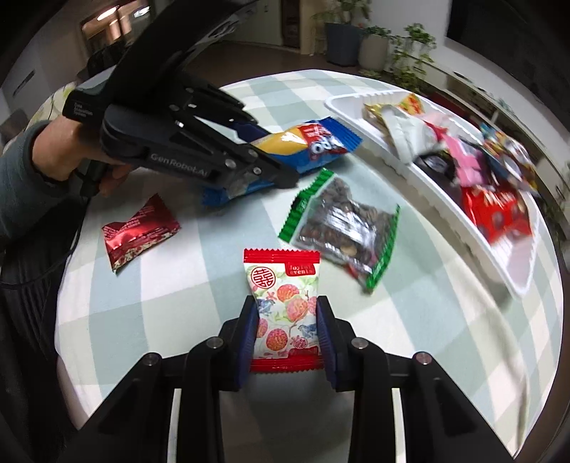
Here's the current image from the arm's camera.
the roll cake packet located at x=302, y=146 depth (from camera):
5.6 inches
larger camera distance the floral candy packet located at x=281, y=306 or the dark red foil packet located at x=138, y=231:
the dark red foil packet
the dark red foil packet located at x=138, y=231 distance from pixel x=360, y=149:
7.8 inches
estimated depth of the nut packet located at x=346, y=227:
4.9 inches
pixel x=371, y=127 camera range:
7.4 inches
depth separation the tray located at x=445, y=199 to pixel x=246, y=113:
1.4 inches
